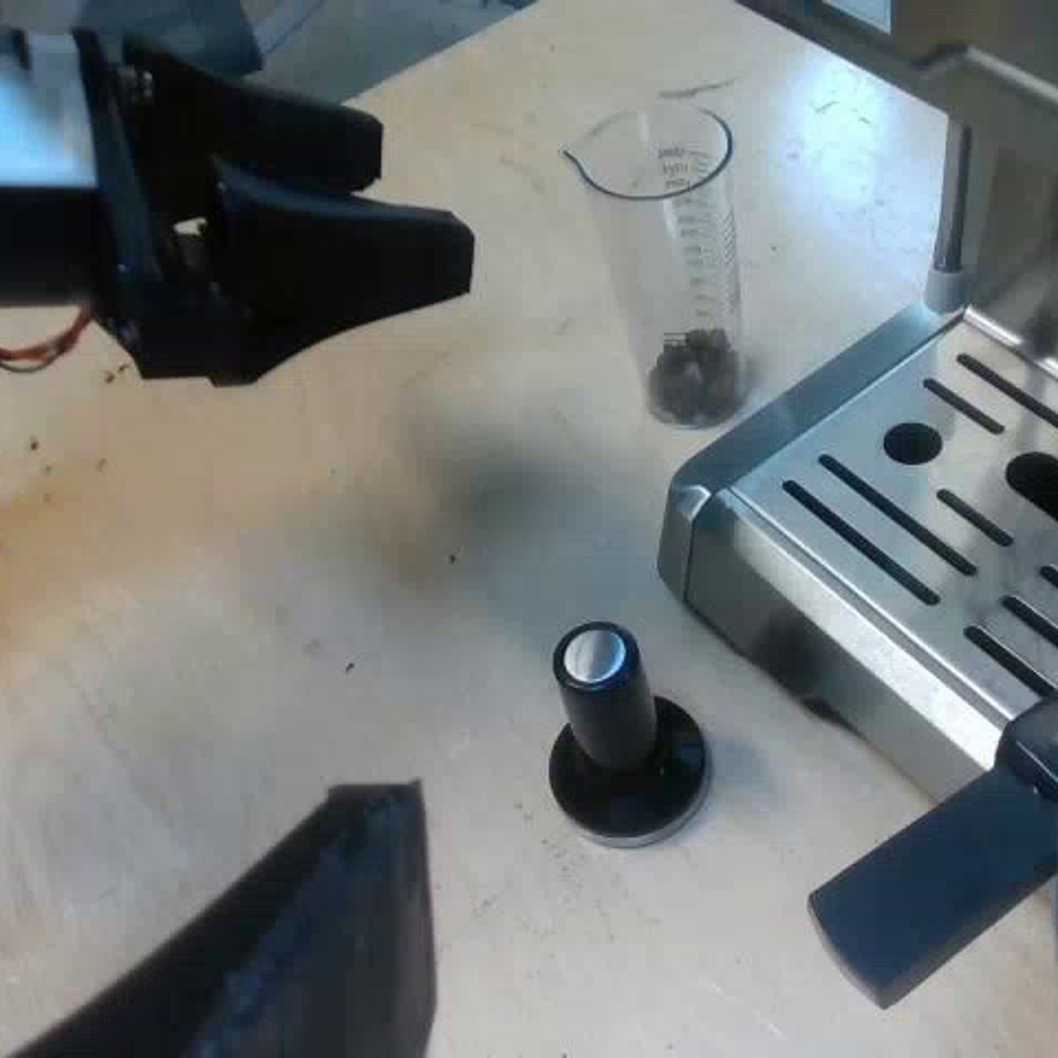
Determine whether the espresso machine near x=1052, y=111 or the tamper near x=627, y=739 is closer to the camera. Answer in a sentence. From the camera's viewpoint, the closer of the espresso machine near x=1052, y=111 and the tamper near x=627, y=739 is the espresso machine.
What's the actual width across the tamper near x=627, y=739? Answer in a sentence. The tamper near x=627, y=739 is roughly 5 cm across.
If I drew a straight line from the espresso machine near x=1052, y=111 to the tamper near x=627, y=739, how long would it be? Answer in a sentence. The distance from the espresso machine near x=1052, y=111 to the tamper near x=627, y=739 is 23 cm.
